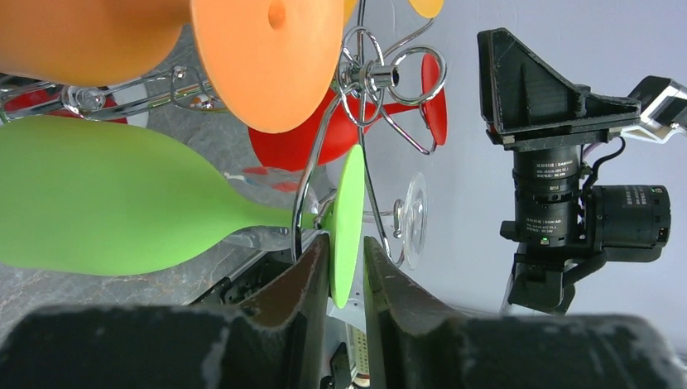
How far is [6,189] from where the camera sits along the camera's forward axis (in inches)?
6.37

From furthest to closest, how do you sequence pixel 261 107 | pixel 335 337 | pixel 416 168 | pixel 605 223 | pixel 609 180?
pixel 335 337
pixel 416 168
pixel 609 180
pixel 605 223
pixel 261 107

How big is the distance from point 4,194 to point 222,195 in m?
0.093

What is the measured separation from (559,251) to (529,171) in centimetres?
8.9

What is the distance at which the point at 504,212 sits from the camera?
28.06 inches

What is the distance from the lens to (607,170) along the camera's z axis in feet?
1.978

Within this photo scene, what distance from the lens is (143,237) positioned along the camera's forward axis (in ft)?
0.560

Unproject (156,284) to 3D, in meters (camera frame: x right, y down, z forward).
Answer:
(-0.239, 0.115, 0.459)

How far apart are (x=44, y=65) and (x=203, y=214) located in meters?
0.089

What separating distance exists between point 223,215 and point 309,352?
0.397 ft

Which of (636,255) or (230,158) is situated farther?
(230,158)

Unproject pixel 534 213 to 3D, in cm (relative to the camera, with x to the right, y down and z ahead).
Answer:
(18.5, 1.9, 34.1)

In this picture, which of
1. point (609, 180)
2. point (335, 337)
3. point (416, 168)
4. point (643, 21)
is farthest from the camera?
point (335, 337)

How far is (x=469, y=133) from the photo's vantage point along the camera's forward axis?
68.7 cm

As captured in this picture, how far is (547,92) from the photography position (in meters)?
0.282

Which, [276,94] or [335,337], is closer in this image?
[276,94]

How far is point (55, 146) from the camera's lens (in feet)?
0.553

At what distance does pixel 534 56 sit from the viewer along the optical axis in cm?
27.5

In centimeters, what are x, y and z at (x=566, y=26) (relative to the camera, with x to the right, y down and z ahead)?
(35.4, -26.7, 55.5)

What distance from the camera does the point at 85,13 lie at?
0.443ft

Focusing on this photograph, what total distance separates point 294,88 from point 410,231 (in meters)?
0.157

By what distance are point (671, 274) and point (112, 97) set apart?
2.915ft
